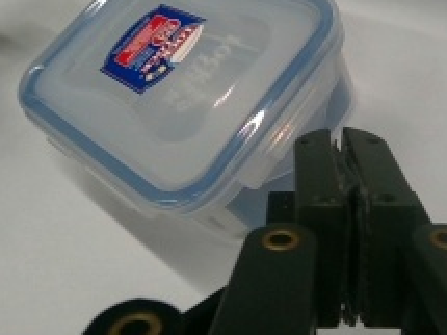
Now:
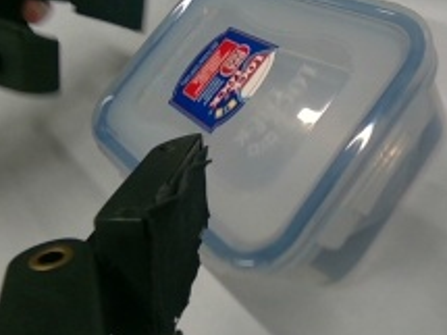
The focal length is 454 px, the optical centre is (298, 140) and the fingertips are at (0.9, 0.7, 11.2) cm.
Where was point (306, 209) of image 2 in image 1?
[226, 153]
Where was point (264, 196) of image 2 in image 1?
[188, 145]
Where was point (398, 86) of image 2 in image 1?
[308, 50]
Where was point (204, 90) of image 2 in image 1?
[136, 58]
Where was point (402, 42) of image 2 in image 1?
[314, 17]
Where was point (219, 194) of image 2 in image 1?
[146, 144]
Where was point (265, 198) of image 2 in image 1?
[188, 146]
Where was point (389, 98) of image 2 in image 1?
[301, 60]
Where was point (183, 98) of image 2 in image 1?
[115, 66]
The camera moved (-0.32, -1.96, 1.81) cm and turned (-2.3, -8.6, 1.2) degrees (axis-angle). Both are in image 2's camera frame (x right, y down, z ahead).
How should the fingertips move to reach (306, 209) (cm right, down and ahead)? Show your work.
Same point in image 1: (226, 153)
Lens distortion: small
Without the rotation = (226, 153) rotated by (2.3, 8.6, -1.2) degrees = (295, 135)
Parallax in y = 135 − 209 = -74 px
Pixels from centre = 135 − 140 = -5 px
Depth = (focal length × move down − pixels from centre × move ahead) ÷ parallax = (454 × (-1.96) − (-5) × 1.81) ÷ (-74) = (-889.84 − (-9.05)) ÷ (-74) = -880.79 ÷ (-74) = 11.9 cm
Right of the camera = (x − centre x) × depth ÷ focal length = (306 − 298) × 11.9 ÷ 454 = 0.2 cm
Down from the camera = (y − centre y) × depth ÷ focal length = (209 − 140) × 11.9 ÷ 454 = 1.8 cm
From the fingertips = (right, down, depth) − fingertips = (0.2, 1.8, 11.9) − (0.9, 0.7, 11.2) = (-0.7, 1.1, 0.7) cm
Would the fingertips close on that exact spot? maybe
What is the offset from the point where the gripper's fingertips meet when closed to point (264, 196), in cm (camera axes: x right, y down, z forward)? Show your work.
Same point in image 1: (188, 145)
Lens distortion: small
Without the rotation = (188, 145) rotated by (2.3, 8.6, -1.2) degrees = (258, 128)
Parallax in y = 128 − 196 = -68 px
Pixels from centre = 128 − 140 = -12 px
Depth = (focal length × move down − pixels from centre × move ahead) ÷ parallax = (454 × (-1.96) − (-12) × 1.81) ÷ (-68) = (-889.84 − (-21.72)) ÷ (-68) = -868.12 ÷ (-68) = 12.8 cm
Right of the camera = (x − centre x) × depth ÷ focal length = (264 − 298) × 12.8 ÷ 454 = -1.0 cm
Down from the camera = (y − centre y) × depth ÷ focal length = (196 − 140) × 12.8 ÷ 454 = 1.6 cm
From the fingertips = (right, down, depth) − fingertips = (-1.0, 1.6, 12.8) − (0.9, 0.7, 11.2) = (-1.9, 0.9, 1.6) cm
Would the fingertips close on that exact spot? maybe
